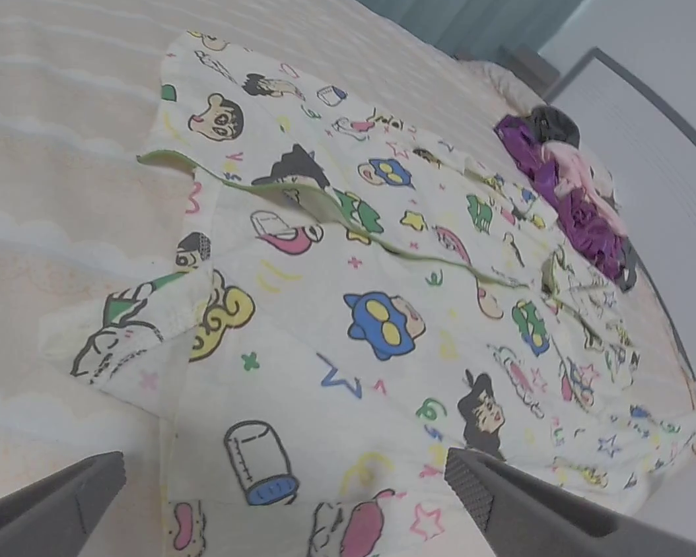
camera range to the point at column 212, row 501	0.101 meters
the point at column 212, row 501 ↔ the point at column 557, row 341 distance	0.323 meters
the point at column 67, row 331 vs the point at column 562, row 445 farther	the point at column 562, row 445
